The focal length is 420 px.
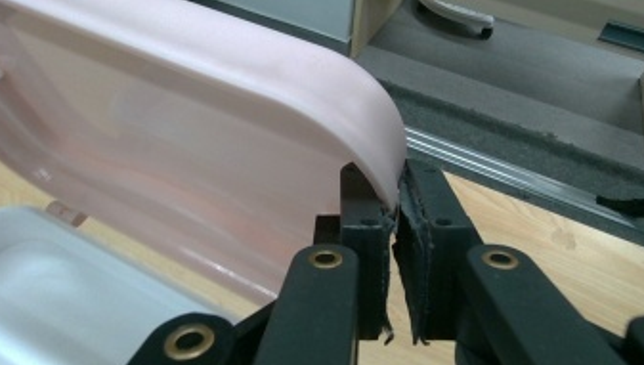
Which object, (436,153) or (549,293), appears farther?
(436,153)

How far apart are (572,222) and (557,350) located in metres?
0.44

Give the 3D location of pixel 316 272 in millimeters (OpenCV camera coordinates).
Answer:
(-1, 15, 69)

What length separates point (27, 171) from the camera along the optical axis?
236 mm

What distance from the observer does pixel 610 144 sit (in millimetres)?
1400

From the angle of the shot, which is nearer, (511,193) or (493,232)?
(493,232)

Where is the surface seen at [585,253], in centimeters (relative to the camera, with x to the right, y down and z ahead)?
(26.1, 7.0, 39.5)

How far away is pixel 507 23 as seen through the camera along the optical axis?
1.92 m

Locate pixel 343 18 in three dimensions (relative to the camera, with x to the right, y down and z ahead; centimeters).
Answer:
(8.3, -63.2, 156.8)

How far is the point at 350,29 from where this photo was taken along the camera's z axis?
1589 mm

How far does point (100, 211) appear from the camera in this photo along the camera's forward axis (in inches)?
9.39

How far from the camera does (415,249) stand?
0.08 m

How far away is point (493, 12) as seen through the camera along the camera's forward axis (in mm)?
1341

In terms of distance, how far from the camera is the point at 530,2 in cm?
126.2

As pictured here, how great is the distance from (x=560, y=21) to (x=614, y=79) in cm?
63.9

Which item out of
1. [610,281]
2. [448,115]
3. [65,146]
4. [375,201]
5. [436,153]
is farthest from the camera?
[448,115]

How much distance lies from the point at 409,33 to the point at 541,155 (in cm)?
83.0

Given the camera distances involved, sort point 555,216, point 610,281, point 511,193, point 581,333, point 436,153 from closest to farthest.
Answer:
1. point 581,333
2. point 610,281
3. point 555,216
4. point 511,193
5. point 436,153

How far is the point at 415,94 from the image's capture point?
1.53m

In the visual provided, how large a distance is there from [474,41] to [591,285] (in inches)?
65.66

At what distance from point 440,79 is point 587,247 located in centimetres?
131.1

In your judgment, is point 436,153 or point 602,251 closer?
point 602,251

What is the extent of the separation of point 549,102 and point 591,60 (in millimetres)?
463
